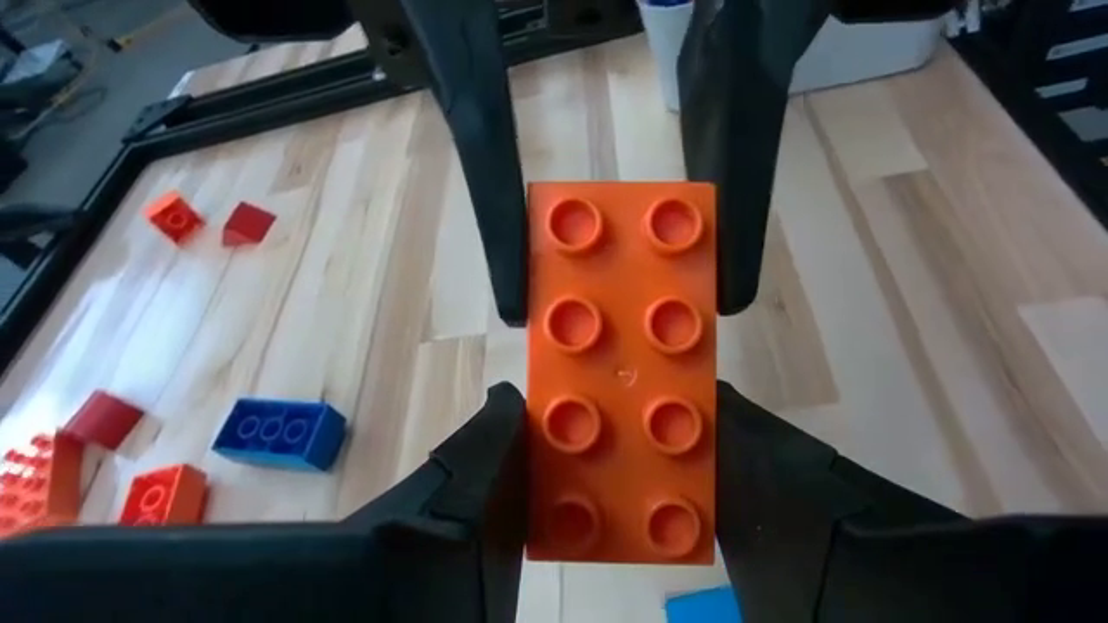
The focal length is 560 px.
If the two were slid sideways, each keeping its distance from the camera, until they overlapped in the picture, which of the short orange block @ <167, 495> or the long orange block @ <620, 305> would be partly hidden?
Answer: The short orange block
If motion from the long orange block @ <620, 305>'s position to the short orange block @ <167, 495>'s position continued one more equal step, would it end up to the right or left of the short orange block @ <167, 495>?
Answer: Left
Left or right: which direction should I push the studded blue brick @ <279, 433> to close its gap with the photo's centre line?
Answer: Right
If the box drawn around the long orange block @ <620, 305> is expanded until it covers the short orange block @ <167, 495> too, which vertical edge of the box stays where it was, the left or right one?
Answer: Right
